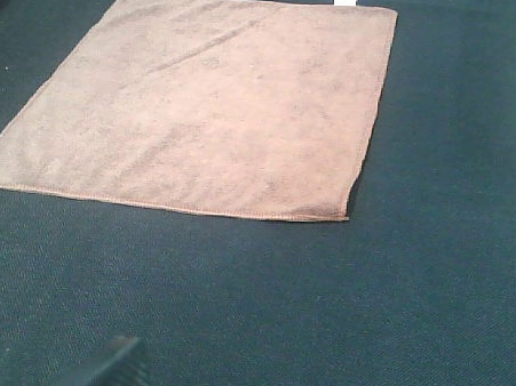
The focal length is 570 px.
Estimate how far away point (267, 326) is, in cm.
40.5
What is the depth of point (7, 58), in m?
0.604
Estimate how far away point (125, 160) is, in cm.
50.8
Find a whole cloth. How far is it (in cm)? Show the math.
Position in the image: (200, 99)
Endpoints: (38, 89), (376, 118)
Span in pixels = √((376 − 38)² + (118 − 89)²) = 339 px
Real span ≈ 33.5 cm
Depth = focal length × real span / span in pixels = 570 × 33.5 / 339 = 56.3 cm
